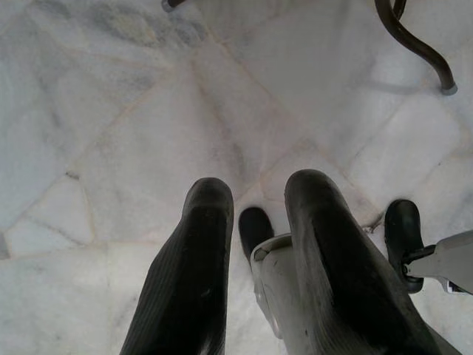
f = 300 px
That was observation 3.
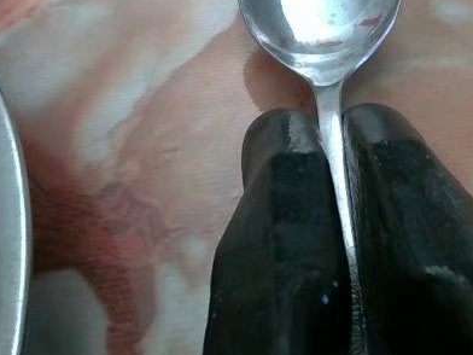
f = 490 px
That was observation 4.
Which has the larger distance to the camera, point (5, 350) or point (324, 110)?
Between point (5, 350) and point (324, 110), the greater distance from the camera belongs to point (324, 110).

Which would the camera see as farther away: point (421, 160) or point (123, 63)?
As for point (421, 160) and point (123, 63), the farther away is point (123, 63).

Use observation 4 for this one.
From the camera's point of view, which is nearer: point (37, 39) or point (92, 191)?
In the comparison between point (37, 39) and point (92, 191), the closer to the camera is point (92, 191).

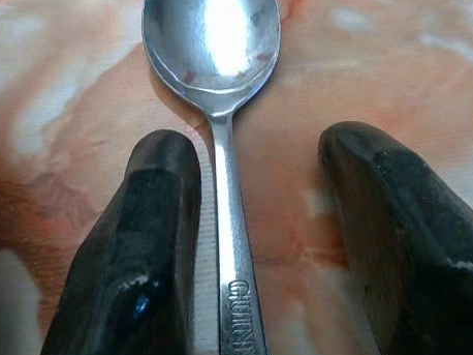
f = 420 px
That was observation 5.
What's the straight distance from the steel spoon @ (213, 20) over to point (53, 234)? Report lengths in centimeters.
The segment joining the steel spoon @ (213, 20) and point (53, 234) has a length of 7 centimetres.

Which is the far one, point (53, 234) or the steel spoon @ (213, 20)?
Ranking point (53, 234) and the steel spoon @ (213, 20) by depth, the farther comes out as the steel spoon @ (213, 20).

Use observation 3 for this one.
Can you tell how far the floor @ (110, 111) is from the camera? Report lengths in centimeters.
By my estimate, the floor @ (110, 111) is 66 centimetres from the camera.

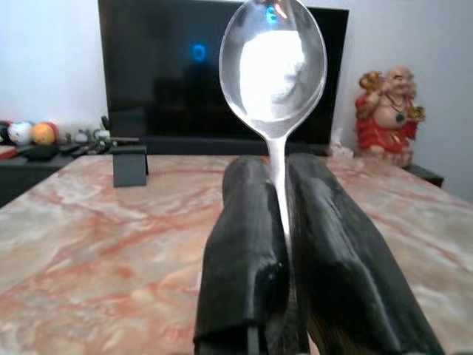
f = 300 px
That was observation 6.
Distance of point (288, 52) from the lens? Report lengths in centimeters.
The depth of point (288, 52) is 11 centimetres.

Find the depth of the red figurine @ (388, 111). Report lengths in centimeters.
The camera's distance to the red figurine @ (388, 111) comes out to 137 centimetres.

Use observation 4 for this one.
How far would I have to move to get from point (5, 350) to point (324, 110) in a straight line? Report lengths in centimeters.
The direct distance between point (5, 350) and point (324, 110) works out to 8 centimetres.

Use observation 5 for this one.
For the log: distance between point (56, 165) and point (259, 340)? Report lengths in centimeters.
Going straight from point (56, 165) to point (259, 340) covers 7 centimetres.

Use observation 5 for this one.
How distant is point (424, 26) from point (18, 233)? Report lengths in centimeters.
Point (18, 233) and point (424, 26) are 14 centimetres apart.

